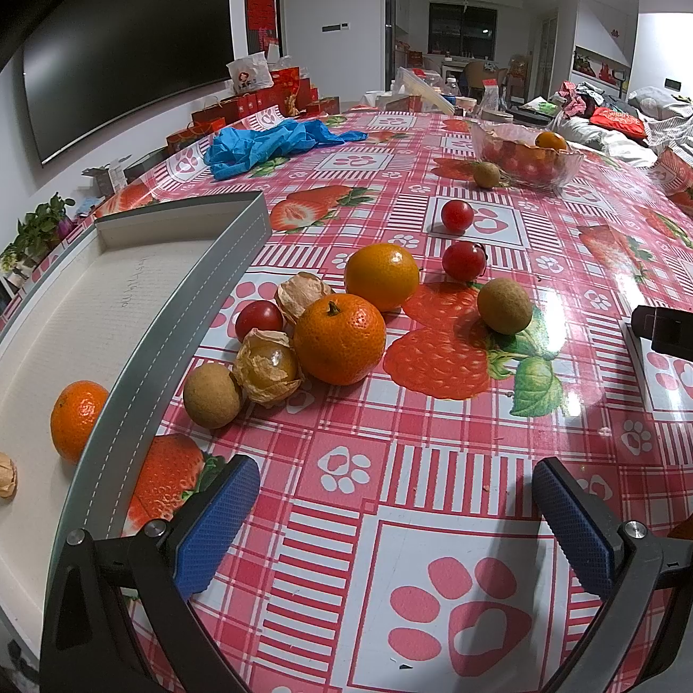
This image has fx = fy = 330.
Asked which side of the brown fruit at <502, 301> the mandarin at <339, 335> is on, which answer would be a lie, left or right?
Answer:
right
A sideways reach starts at the brown fruit at <502, 301> and ends at the mandarin at <339, 335>. Which image direction is that, left or right?
Answer:
left
